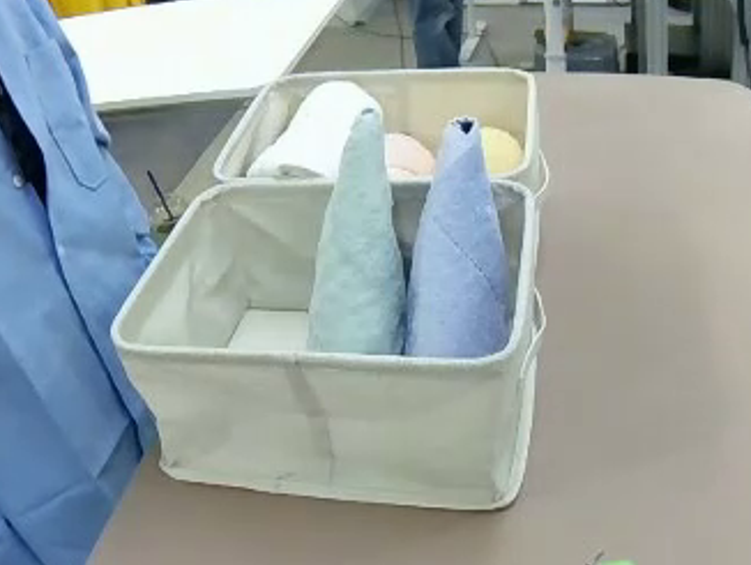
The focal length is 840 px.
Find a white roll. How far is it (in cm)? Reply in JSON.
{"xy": [314, 134], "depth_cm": 76.4}
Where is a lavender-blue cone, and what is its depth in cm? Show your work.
Position in the image: (459, 252)
Endpoints: (418, 236), (503, 241)
Apparent size = sqrt((503 - 418)**2 + (241 - 236)**2) = 85 px
True size ~ 6.2 cm
Depth = focal length * true size / apparent size = 840 * 6.2 / 85 = 61.3 cm
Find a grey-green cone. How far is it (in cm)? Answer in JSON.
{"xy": [358, 243], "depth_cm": 61.7}
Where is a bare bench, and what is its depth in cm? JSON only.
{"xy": [685, 374], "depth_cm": 62.5}
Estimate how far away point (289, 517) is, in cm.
59.9
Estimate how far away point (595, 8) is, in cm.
295.8
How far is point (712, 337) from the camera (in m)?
0.651
